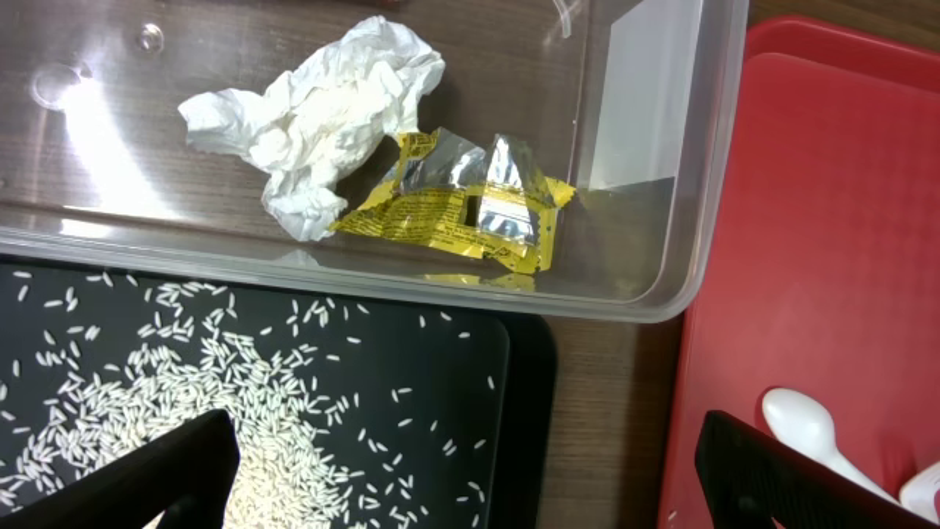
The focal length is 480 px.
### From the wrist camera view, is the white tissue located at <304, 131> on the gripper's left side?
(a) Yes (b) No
a

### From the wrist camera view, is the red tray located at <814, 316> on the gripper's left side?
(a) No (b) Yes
a

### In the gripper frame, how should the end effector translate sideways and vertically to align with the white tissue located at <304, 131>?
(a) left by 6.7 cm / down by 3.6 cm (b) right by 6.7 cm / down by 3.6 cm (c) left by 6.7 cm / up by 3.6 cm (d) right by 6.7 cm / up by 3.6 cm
c

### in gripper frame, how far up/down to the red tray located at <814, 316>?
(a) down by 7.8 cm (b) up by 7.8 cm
a

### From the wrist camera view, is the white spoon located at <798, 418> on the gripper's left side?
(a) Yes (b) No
b

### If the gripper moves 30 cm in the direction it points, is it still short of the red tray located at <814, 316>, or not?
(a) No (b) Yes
a

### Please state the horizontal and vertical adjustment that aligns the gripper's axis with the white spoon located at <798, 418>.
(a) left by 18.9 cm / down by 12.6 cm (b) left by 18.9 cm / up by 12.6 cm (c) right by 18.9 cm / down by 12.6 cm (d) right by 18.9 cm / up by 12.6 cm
c

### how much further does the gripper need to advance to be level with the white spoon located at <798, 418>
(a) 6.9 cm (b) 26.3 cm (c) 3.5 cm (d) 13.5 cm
d

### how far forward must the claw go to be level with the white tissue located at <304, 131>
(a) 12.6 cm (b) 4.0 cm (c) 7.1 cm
a

